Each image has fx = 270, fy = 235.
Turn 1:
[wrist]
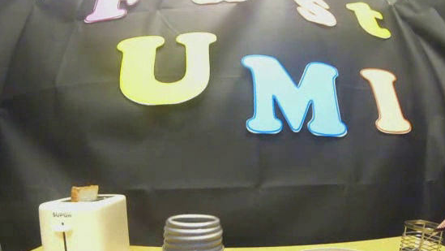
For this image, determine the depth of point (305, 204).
69.5cm
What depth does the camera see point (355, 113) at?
83.1cm
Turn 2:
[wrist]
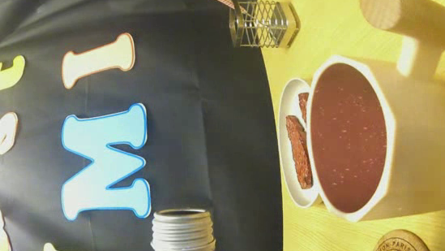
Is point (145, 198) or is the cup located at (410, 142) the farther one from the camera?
Point (145, 198)
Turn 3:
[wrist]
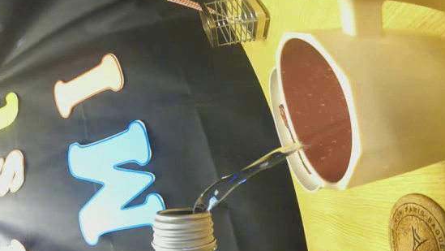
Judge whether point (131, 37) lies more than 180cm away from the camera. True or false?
False
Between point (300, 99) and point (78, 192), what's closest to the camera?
Point (300, 99)
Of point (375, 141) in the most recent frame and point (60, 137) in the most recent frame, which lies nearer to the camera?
Point (375, 141) in the most recent frame
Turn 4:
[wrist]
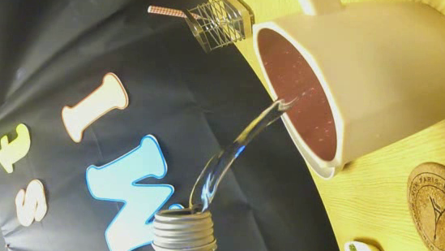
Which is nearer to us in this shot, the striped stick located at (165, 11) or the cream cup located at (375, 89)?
The cream cup
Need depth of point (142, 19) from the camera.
91.8cm
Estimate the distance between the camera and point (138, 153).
75.0cm
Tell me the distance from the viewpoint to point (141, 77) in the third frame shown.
79.7cm
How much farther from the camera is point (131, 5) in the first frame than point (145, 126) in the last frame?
15.2cm
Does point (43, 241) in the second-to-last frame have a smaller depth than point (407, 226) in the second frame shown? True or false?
False
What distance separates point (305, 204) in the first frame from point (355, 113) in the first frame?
40.2cm
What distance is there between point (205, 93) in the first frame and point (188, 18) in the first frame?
38.1cm
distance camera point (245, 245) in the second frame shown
57.8cm
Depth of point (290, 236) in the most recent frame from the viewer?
56.7cm
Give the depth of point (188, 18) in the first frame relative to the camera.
90.2cm
